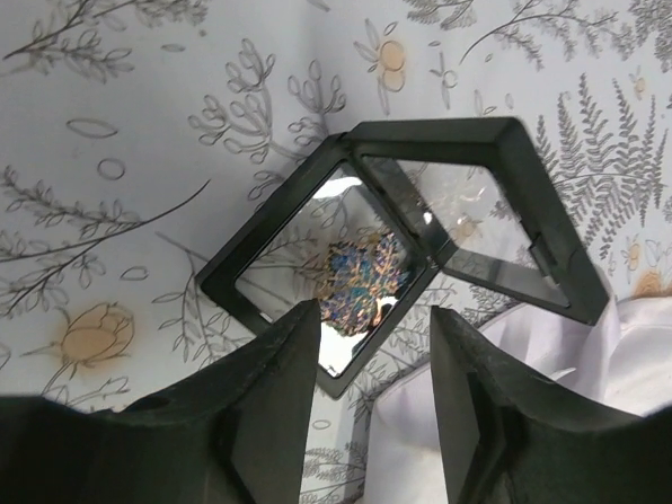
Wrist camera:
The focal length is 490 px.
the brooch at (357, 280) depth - 0.18 m.
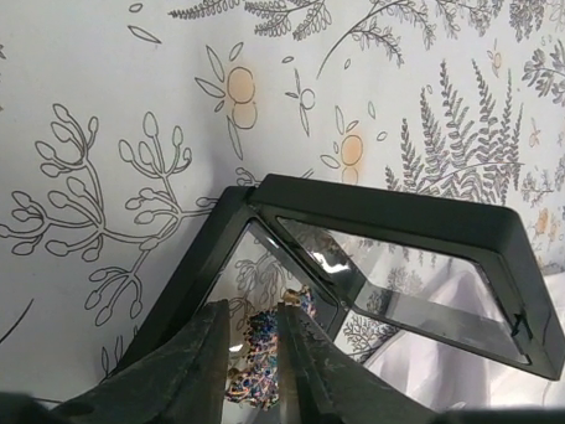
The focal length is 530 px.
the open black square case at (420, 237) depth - 0.11 m.
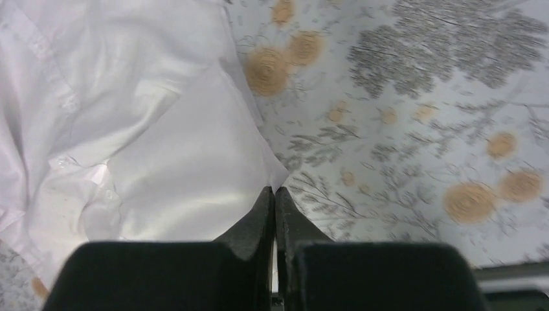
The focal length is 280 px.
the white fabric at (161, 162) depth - 0.30 m.
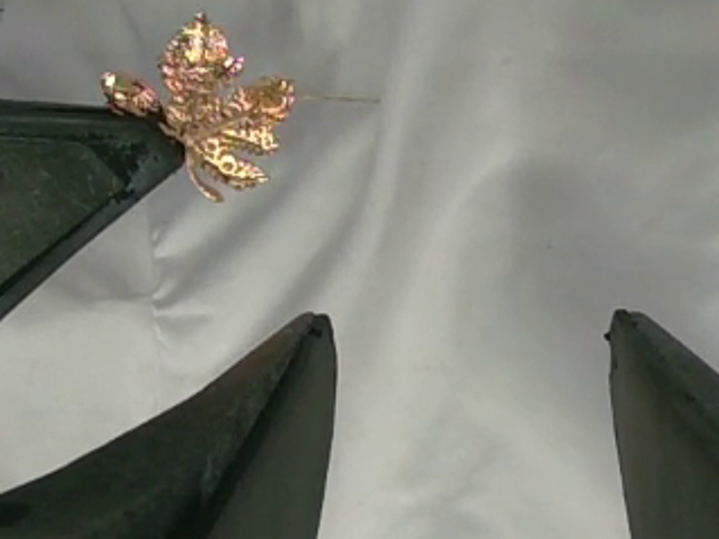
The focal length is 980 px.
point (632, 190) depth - 0.21 m.
